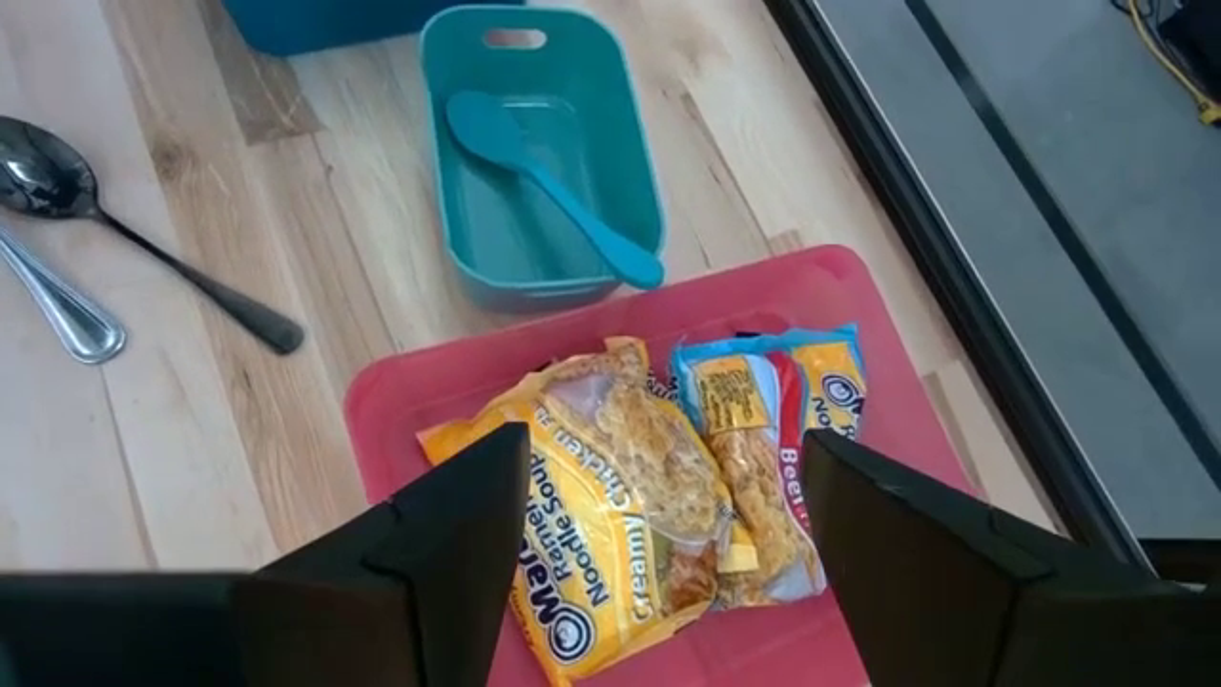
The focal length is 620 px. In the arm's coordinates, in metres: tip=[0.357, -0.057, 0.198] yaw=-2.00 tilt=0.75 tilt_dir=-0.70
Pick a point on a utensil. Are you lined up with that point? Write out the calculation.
Utensil: at (48, 182)
Where the gripper would land if lowered vertically: (542, 523)
Error right in the image ≈ -0.229 m
Error up in the image ≈ 0.147 m
Image right, in the arm's axes = (cos(yaw), sin(yaw)) = (cos(-2.00), sin(-2.00)) = (-0.416, -0.909)
Image up, in the arm's axes = (-sin(yaw), cos(yaw)) = (0.909, -0.416)
Move = error right · image right + error up · image up = -0.229 · (-0.416, -0.909) + 0.147 · (0.909, -0.416) = (0.229, 0.147) m
New position = tip + move = (0.357, -0.057) + (0.229, 0.147) = (0.586, 0.090) m
Distance to move = √(0.229² + 0.147²) = 0.272 m
Lined up (within 0.02 m)? 0.272 ≥ 0.02, so no
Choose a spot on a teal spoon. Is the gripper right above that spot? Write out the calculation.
Teal spoon: at (485, 126)
Where the gripper would land if lowered vertically: (542, 523)
Error right in the image ≈ -0.037 m
Error up in the image ≈ 0.218 m
Image right, in the arm's axes = (cos(yaw), sin(yaw)) = (cos(-2.00), sin(-2.00)) = (-0.416, -0.909)
Image up, in the arm's axes = (-sin(yaw), cos(yaw)) = (0.909, -0.416)
Move = error right · image right + error up · image up = -0.037 · (-0.416, -0.909) + 0.218 · (0.909, -0.416) = (0.214, -0.057) m
New position = tip + move = (0.357, -0.057) + (0.214, -0.057) = (0.571, -0.114) m
Distance to move = √(0.214² + (-0.057)²) = 0.221 m
Lined up (within 0.02 m)? 0.221 ≥ 0.02, so no
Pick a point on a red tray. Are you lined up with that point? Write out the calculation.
Red tray: at (783, 645)
Where the gripper would land if lowered vertically: (542, 523)
Error right in the image ≈ 0.131 m
Error up in the image ≈ -0.054 m
Image right, in the arm's axes = (cos(yaw), sin(yaw)) = (cos(-2.00), sin(-2.00)) = (-0.416, -0.909)
Image up, in the arm's axes = (-sin(yaw), cos(yaw)) = (0.909, -0.416)
Move = error right · image right + error up · image up = 0.131 · (-0.416, -0.909) + (-0.054) · (0.909, -0.416) = (-0.104, -0.097) m
New position = tip + move = (0.357, -0.057) + (-0.104, -0.097) = (0.253, -0.154) m
Distance to move = √((-0.104)² + (-0.097)²) = 0.142 m
Lined up (within 0.02 m)? 0.142 ≥ 0.02, so no
